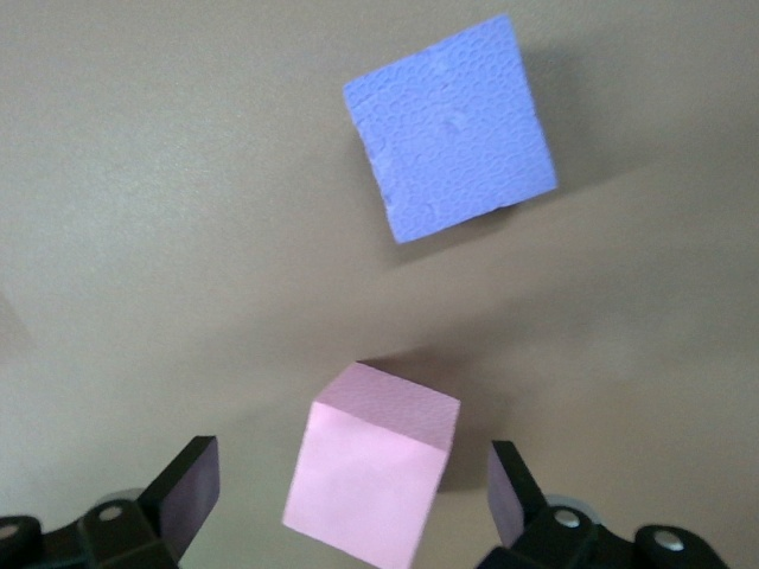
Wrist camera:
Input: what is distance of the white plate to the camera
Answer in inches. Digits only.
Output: no white plate in this image
